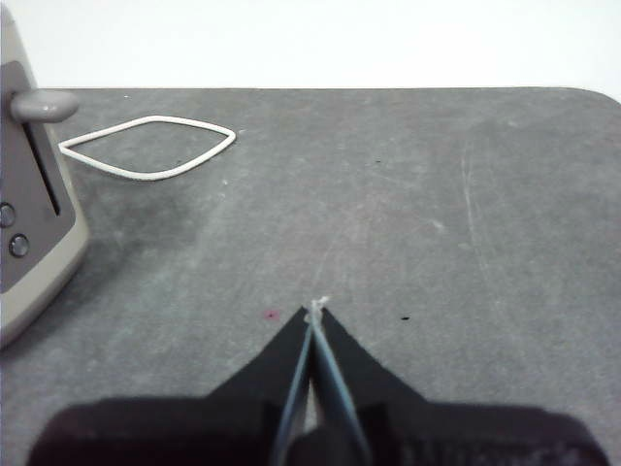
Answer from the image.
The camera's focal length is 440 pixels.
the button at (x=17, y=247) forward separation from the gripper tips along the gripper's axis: 12 centimetres
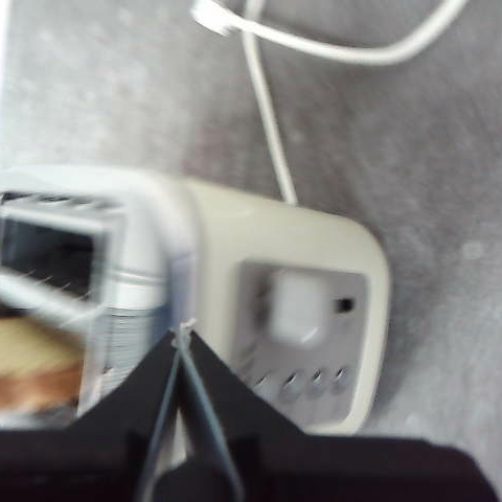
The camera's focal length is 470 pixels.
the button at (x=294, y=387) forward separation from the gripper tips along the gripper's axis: 7 centimetres
